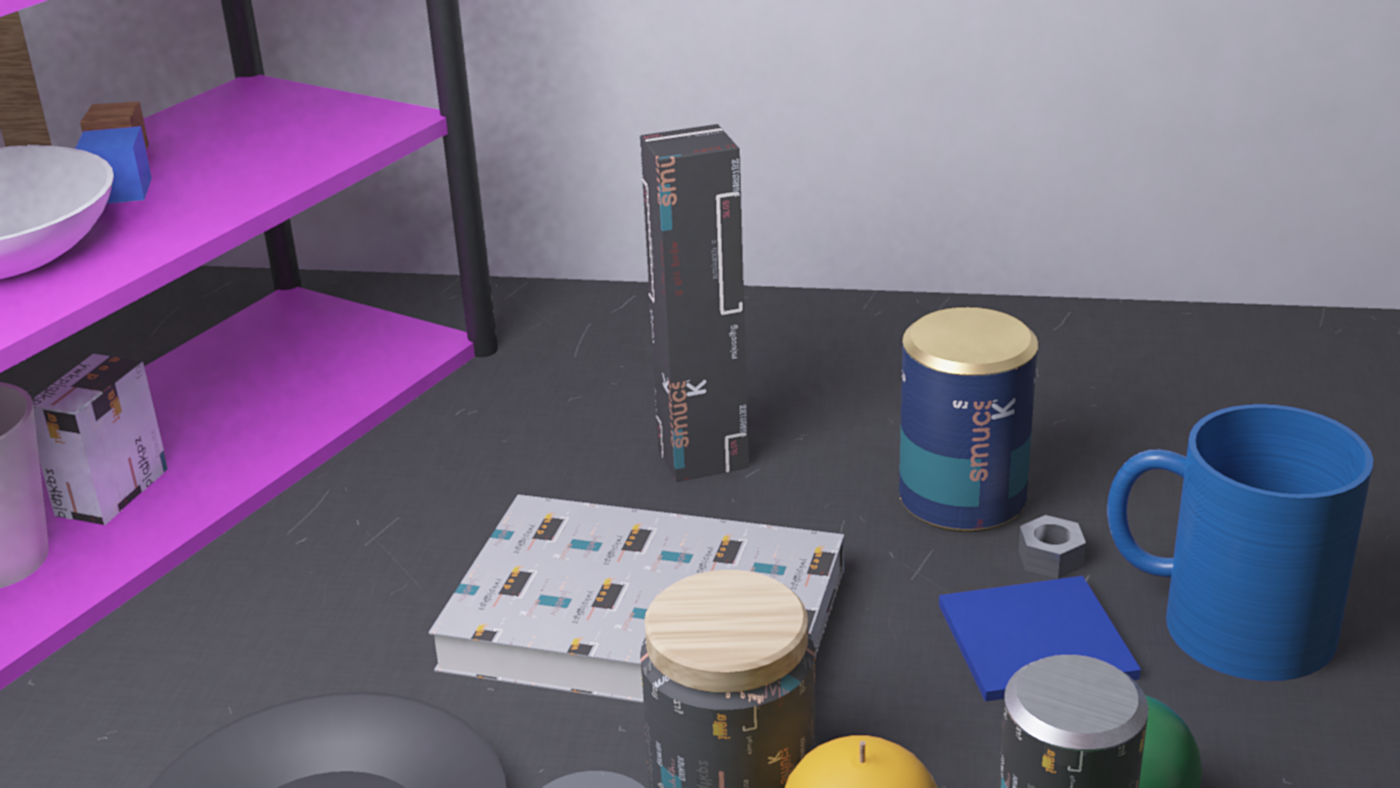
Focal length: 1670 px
In this image, the block located at (121,161) is behind the jar located at (727,682) by roughly 25.0cm.
From the viewpoint of this photo, the box located at (98,438) is 95.5cm away.
The estimated depth of the surface at (239,320) from the camera is 119.4cm.
The difference in camera distance, the surface at (1085,587) minus the surface at (1075,728), is 28.1cm.
The camera is separated from the book located at (600,586) by 87.9cm.
